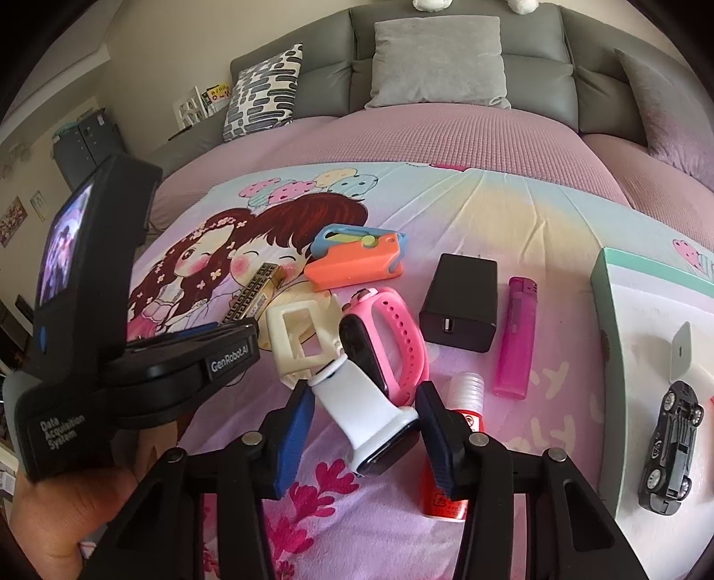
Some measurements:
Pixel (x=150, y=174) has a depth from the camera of 7.1 centimetres.
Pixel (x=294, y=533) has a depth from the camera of 10.4 centimetres.
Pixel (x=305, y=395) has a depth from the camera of 9.8 centimetres.
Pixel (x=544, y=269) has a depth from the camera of 16.6 centimetres.
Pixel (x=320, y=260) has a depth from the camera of 19.2 centimetres.
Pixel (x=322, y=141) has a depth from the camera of 49.1 centimetres.
